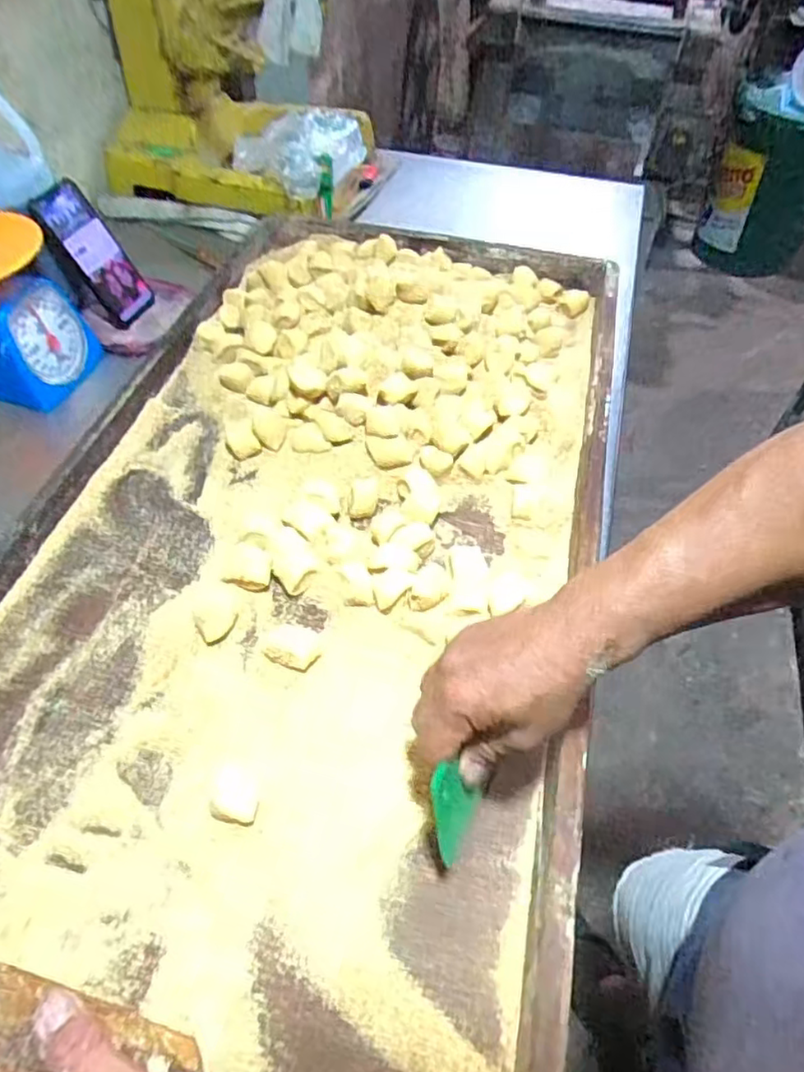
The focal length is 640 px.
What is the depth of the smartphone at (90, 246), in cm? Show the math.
Edges: (43, 193), (134, 322)
Actual size across the line of sight: about 19.9 cm
Size in pixels = sqrt((134 - 43)^2 + (322 - 193)^2) = 158 px
Depth = focal length * actual size / size in pixels = 640 * 19.9 / 158 = 80.6 cm
